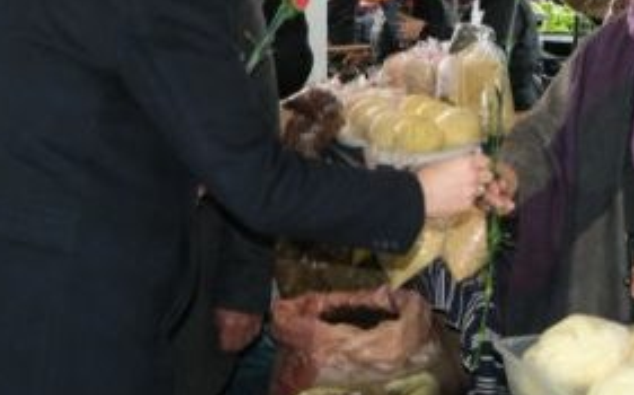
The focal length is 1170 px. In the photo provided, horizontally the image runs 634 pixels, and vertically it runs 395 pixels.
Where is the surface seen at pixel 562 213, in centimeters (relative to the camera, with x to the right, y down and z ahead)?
(63, 4, 299)

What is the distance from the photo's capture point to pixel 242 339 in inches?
113

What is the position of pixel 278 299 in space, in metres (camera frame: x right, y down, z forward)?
(-0.11, 0.31, 3.69)

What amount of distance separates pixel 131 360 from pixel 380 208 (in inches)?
19.6

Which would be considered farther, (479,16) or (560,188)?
(479,16)

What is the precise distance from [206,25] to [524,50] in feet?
15.0

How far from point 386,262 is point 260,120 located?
52.2 inches

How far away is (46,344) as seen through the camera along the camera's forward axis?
2034mm

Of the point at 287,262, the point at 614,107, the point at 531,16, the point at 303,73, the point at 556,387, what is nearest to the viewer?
the point at 556,387

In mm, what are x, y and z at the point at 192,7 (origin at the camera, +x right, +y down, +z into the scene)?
(-191, -294, 1833)

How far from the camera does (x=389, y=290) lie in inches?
137

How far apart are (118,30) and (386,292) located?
5.94ft

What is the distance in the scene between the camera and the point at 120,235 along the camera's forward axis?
2.00 m

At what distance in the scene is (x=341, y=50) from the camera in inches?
317

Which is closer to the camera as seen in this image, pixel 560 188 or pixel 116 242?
pixel 116 242

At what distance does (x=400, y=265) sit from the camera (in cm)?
308

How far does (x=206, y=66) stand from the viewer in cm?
183

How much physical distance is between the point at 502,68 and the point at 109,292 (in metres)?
1.76

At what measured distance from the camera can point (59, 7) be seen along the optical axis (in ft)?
6.17

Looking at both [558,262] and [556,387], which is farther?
[558,262]

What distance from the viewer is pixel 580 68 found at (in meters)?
3.01

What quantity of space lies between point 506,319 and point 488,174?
3.38 feet

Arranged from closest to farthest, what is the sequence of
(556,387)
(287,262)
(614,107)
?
(556,387) < (614,107) < (287,262)
